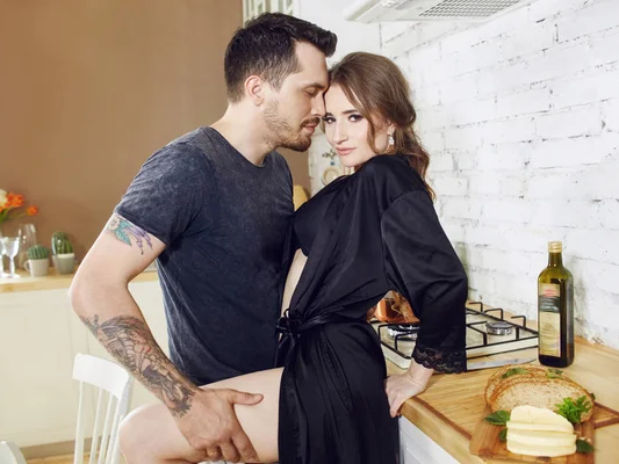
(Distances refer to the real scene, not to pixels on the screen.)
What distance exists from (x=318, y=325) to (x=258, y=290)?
22cm

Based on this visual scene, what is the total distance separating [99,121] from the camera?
3575mm

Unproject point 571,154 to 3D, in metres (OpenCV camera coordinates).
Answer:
(0.69, -0.20, 1.54)

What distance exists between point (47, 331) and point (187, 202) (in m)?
2.17

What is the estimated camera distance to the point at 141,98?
3.62 meters

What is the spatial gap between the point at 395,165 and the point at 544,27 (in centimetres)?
69

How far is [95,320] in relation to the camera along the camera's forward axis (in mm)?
1069

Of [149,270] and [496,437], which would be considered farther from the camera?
[149,270]

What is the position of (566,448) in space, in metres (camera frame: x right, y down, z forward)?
(0.40, 0.34, 0.93)

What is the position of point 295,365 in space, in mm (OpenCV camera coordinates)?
(-29, 278, 1227)

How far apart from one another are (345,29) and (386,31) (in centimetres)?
17

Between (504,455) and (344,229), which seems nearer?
(504,455)

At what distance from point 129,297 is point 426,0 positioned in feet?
3.24

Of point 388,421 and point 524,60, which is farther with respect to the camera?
point 524,60

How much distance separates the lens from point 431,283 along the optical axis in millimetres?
1167

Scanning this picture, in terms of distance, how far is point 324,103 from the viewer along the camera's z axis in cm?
145

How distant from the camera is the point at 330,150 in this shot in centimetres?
314

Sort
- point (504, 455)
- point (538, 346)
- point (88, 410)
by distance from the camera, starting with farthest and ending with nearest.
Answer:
1. point (88, 410)
2. point (538, 346)
3. point (504, 455)

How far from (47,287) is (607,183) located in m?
2.64

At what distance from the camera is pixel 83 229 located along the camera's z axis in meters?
3.59

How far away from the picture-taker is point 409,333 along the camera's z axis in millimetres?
1625

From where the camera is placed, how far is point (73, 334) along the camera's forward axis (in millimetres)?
3039

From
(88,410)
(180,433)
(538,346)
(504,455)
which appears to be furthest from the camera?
(88,410)
